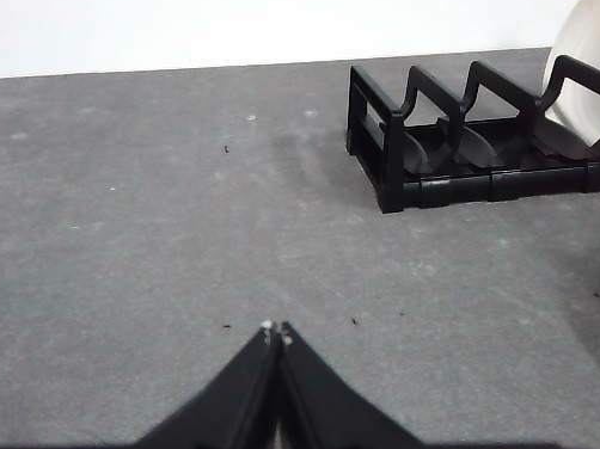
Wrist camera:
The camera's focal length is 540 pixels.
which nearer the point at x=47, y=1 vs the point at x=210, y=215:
point at x=210, y=215
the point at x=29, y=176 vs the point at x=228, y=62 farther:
point at x=228, y=62
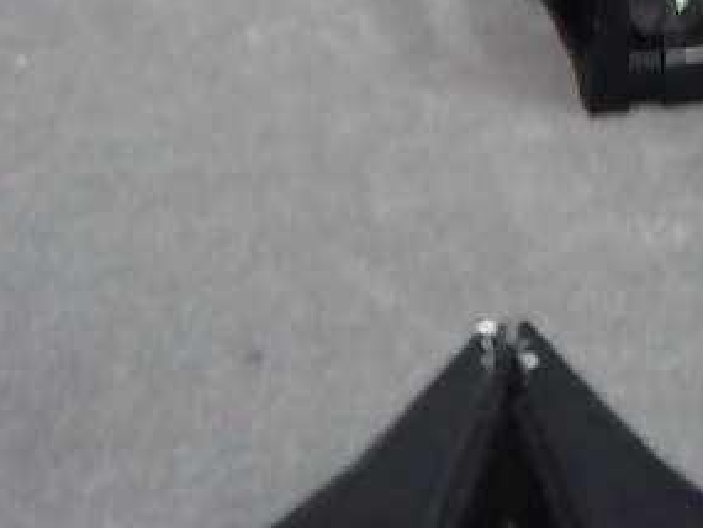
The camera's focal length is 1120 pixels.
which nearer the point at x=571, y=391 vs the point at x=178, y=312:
point at x=571, y=391
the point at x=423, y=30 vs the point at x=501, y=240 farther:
point at x=423, y=30
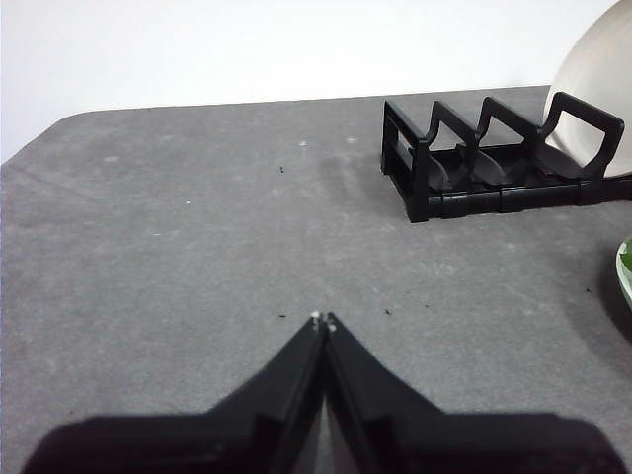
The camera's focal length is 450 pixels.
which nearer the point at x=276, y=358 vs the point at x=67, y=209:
point at x=276, y=358
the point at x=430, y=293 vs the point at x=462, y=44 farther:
point at x=462, y=44
